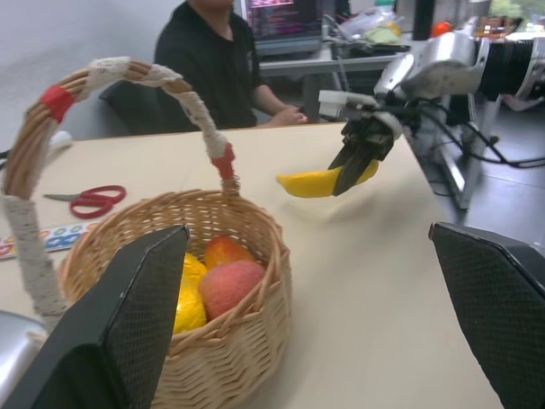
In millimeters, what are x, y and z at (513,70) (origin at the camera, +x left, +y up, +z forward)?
(-254, 142, 374)

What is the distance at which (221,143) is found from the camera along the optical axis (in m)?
0.315

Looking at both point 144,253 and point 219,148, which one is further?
point 219,148

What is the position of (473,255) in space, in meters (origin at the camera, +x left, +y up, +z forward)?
(-0.047, -0.012, 0.082)

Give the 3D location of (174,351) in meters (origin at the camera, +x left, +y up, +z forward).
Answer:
(0.063, -0.096, 0.227)

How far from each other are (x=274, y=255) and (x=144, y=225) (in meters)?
0.176

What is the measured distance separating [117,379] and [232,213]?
321 mm

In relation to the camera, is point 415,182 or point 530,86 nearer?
point 530,86

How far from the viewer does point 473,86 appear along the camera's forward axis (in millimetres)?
390

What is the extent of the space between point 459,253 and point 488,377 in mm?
29

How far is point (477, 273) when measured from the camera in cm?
8.1

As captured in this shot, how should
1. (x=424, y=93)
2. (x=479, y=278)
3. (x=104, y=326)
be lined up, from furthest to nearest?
(x=424, y=93) → (x=479, y=278) → (x=104, y=326)

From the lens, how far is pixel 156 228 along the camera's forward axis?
394 millimetres

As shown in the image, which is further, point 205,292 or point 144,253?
point 205,292

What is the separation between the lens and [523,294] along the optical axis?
6.6cm

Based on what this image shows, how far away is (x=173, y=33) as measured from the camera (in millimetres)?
905

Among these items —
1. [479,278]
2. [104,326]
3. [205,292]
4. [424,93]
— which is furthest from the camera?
[424,93]

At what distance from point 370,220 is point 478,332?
0.415m

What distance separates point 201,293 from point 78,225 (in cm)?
37.1

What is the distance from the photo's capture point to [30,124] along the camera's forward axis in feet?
0.609

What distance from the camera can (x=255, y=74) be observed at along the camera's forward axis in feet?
3.441

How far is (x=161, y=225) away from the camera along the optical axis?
1.297 ft

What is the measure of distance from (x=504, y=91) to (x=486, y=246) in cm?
39.4
